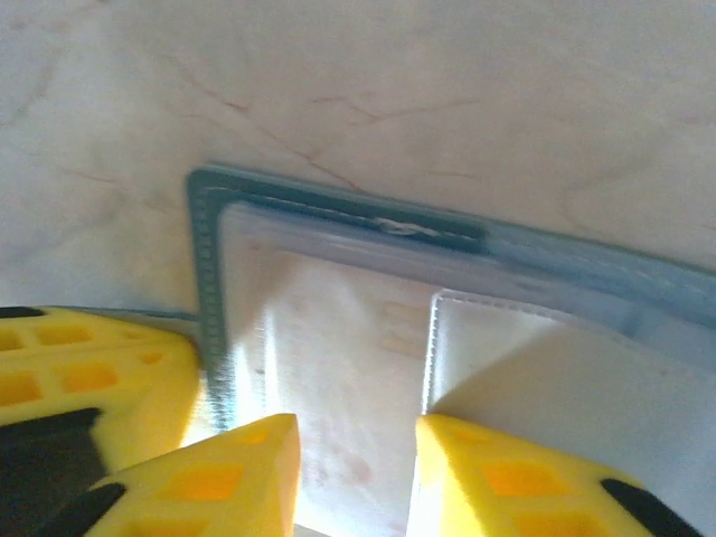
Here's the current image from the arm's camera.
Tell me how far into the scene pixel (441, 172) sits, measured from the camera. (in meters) About 0.072 meters
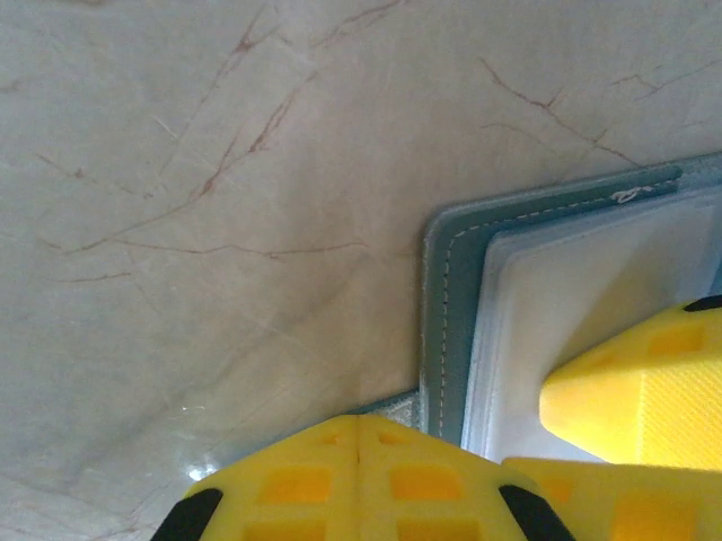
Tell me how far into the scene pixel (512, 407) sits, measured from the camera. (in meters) About 0.099 meters
